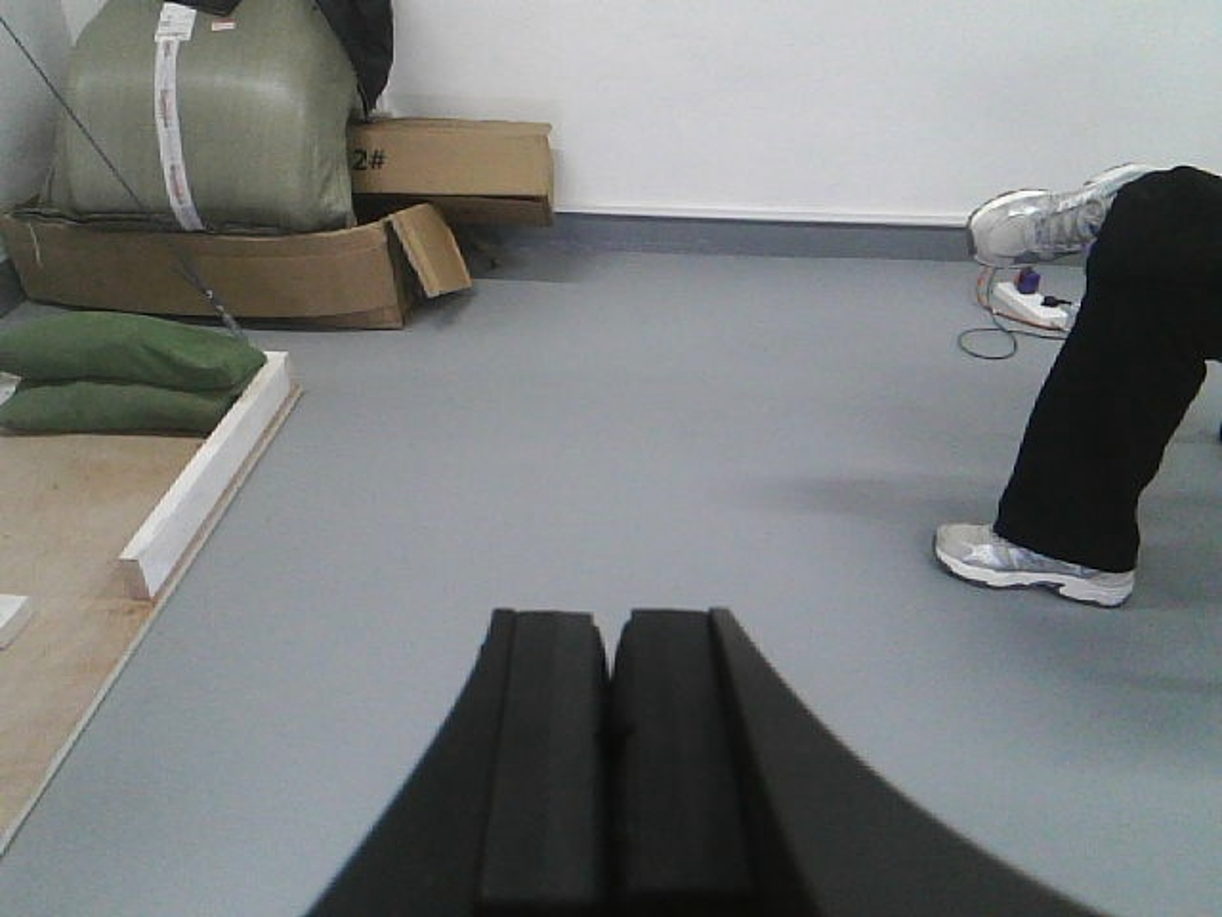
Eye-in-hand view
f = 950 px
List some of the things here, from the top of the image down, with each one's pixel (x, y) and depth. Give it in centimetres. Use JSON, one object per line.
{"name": "large green bag", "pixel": [268, 92], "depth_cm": 202.8}
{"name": "brown cardboard box", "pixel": [470, 170], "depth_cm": 231.5}
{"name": "white sneaker", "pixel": [1022, 226], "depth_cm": 133.9}
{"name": "brown cardboard box", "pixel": [369, 276], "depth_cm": 216.4}
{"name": "green pillow", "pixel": [147, 350], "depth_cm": 174.3}
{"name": "green pillow", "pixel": [79, 405], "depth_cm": 177.6}
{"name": "white sneaker", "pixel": [976, 554], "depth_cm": 149.7}

